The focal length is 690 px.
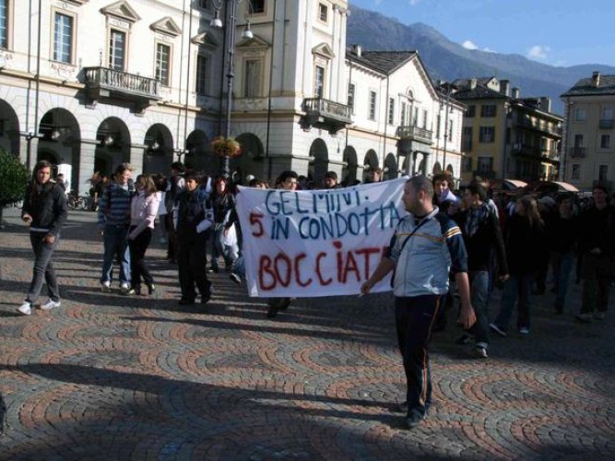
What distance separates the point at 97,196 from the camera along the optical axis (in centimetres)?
3187

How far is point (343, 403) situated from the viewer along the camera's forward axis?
18.9 feet

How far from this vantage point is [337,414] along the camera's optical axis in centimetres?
547

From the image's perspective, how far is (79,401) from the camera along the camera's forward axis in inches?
214

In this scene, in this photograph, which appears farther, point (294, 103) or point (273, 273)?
point (294, 103)

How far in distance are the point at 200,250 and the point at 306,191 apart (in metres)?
1.71

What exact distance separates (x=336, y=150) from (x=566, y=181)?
133 feet

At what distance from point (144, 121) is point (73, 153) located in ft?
14.9

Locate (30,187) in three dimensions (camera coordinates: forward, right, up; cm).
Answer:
(865, -346, 54)

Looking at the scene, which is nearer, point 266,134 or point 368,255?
point 368,255

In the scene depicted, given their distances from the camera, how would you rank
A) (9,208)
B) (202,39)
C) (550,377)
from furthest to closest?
(202,39) > (9,208) > (550,377)

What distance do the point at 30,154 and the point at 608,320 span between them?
2715 cm

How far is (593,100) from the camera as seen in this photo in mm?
74288

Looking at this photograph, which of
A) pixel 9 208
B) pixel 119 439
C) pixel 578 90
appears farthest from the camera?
pixel 578 90

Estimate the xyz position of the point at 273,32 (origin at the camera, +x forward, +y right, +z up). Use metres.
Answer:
(40.64, -2.00, 11.61)

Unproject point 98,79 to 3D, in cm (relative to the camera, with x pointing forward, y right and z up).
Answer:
(3352, -1015, 731)

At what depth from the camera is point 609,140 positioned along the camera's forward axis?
244 ft

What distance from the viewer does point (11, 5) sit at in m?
30.1

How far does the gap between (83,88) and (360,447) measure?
3203 cm

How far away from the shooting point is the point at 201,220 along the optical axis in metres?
9.66

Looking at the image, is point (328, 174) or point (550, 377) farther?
point (328, 174)

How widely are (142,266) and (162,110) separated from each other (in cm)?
2947

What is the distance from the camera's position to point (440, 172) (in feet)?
31.3
